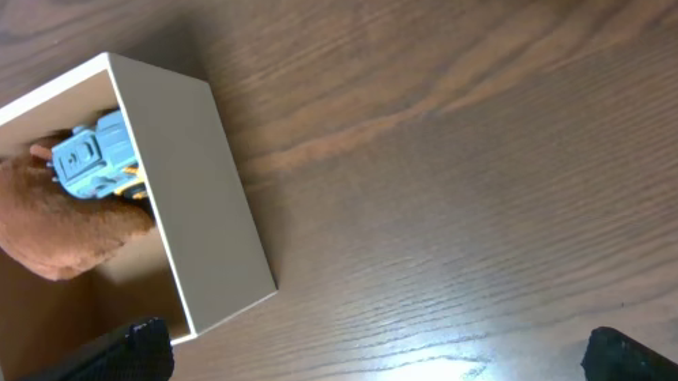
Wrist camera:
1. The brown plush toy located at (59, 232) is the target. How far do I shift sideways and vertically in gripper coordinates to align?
9.3 in left / 3.5 in down
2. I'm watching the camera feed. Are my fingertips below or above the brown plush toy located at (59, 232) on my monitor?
below
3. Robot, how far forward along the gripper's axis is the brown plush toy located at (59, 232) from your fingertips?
about 8.3 in
